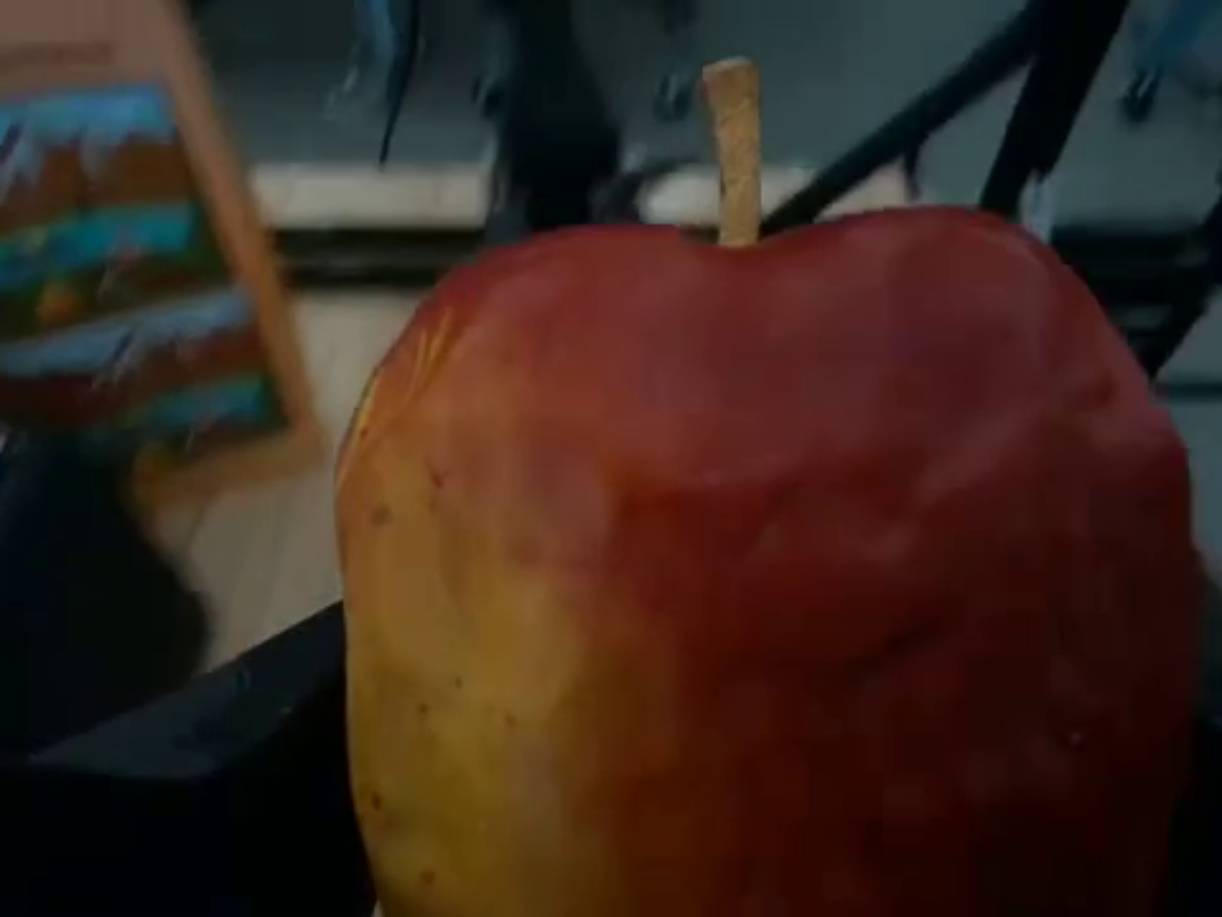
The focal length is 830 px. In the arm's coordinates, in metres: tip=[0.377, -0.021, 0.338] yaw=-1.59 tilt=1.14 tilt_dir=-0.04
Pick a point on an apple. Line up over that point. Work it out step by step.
Apple: pixel (754, 574)
Spot straight below the gripper: (720, 609)
Error right in the image: about -0.004 m
Error up in the image: about -0.029 m (measured in the arm's xy plane; from this camera angle, the point appears above the landing spot)
Image right, in the arm's axes = (cos(yaw), sin(yaw)) = (cos(-1.59), sin(-1.59)) = (-0.019, -1.000)
Image up, in the arm's axes = (-sin(yaw), cos(yaw)) = (1.000, -0.019)
Move = error right * image right + error up * image up = -0.004 * (-0.019, -1.000) + (-0.029) * (1.000, -0.019) = (-0.029, 0.005) m
Target = tip + move = (0.377, -0.021) + (-0.029, 0.005) = (0.348, -0.016) m
Distance to move = sqrt((-0.029)^2 + 0.005^2) = 0.029 m
Already lined up (within 0.02 m)? 0.029 >= 0.02, so no
